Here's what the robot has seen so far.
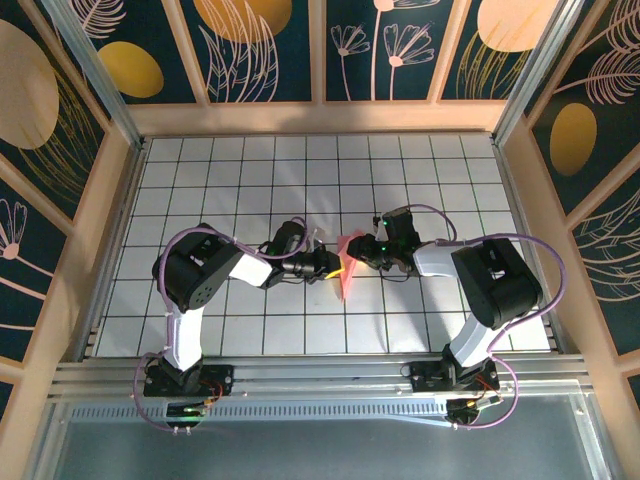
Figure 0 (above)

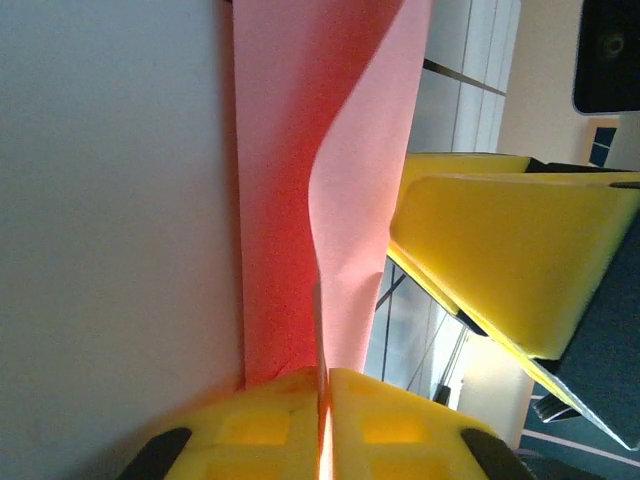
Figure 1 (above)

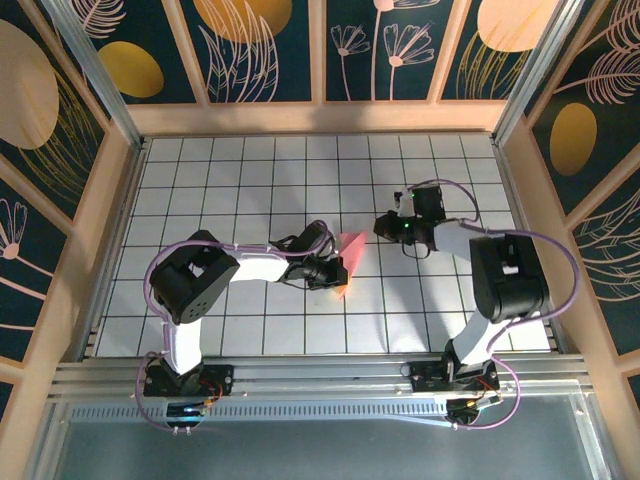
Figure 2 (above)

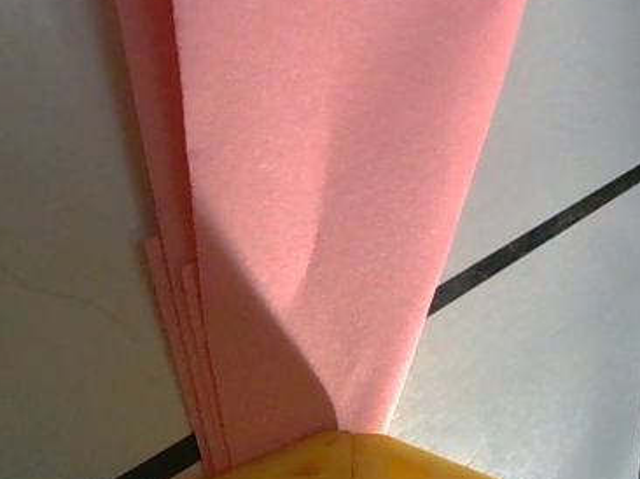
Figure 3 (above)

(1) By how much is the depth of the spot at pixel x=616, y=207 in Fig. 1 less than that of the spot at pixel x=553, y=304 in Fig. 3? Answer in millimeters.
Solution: 59 mm
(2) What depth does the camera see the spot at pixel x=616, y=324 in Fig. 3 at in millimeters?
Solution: 142 mm
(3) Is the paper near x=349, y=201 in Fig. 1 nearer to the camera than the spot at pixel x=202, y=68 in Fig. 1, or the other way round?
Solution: the spot at pixel x=202, y=68 in Fig. 1
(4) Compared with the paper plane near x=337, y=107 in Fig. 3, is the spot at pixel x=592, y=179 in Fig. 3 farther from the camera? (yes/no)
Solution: yes
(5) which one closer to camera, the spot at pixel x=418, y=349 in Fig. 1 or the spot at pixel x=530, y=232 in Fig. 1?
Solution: the spot at pixel x=530, y=232 in Fig. 1
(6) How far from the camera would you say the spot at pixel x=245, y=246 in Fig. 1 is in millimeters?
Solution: 81 mm
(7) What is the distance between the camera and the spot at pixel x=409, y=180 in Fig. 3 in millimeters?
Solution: 88 mm
